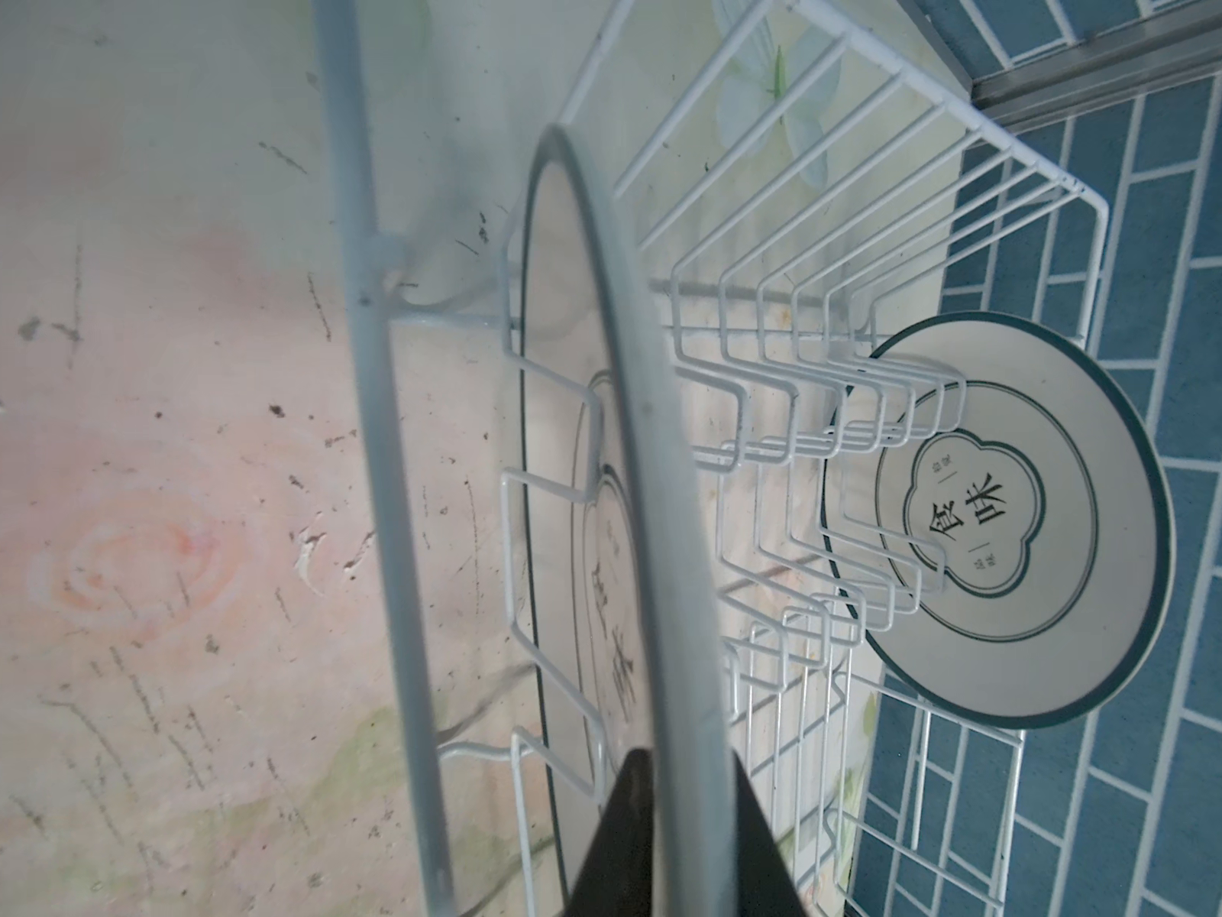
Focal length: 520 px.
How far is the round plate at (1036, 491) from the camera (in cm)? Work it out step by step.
Actual size ≈ 13.9 cm
Opposite edges: (879, 568), (1154, 455)
Apparent size = √((1154 − 879)² + (568 − 455)²) = 297 px
Depth = focal length × actual size / apparent size = 520 × 13.9 / 297 = 24.3 cm
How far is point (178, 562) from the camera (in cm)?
14.3
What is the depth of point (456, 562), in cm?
19.2
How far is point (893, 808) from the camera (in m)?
0.51
